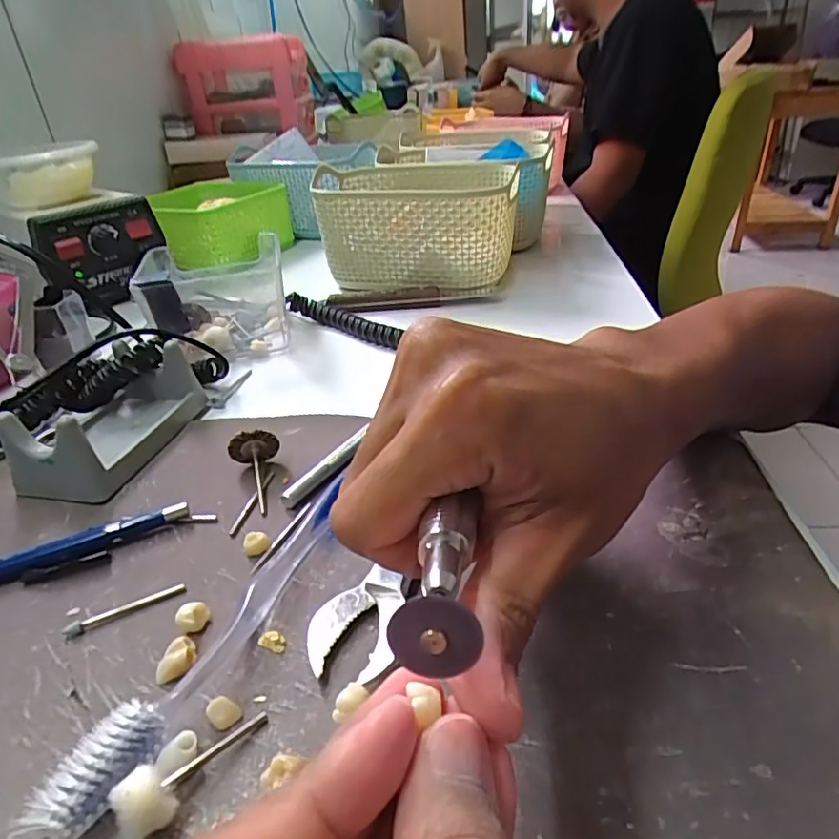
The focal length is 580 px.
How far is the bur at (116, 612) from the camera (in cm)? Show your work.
Edge pixels: (62, 634), (184, 584)
Physical size parallel to the image plane ≈ 4.9 cm
Size in the image = √((184 − 62)² + (634 − 584)²) = 132 px
Distance from the camera = focal length × physical size ÷ size in the image = 580 × 4.9 ÷ 132 = 21.5 cm
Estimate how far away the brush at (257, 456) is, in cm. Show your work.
Edge pixels: (276, 437), (262, 515)
Physical size parallel to the image plane ≈ 3.8 cm
Size in the image = √((276 − 262)² + (515 − 437)²) = 79 px
Distance from the camera = focal length × physical size ÷ size in the image = 580 × 3.8 ÷ 79 = 27.9 cm
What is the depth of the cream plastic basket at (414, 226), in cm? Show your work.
Edge pixels: (318, 225), (515, 221)
Physical size parallel to the image plane ≈ 17.4 cm
Size in the image = √((515 − 318)² + (225 − 221)²) = 197 px
Distance from the camera = focal length × physical size ÷ size in the image = 580 × 17.4 ÷ 197 = 51.2 cm
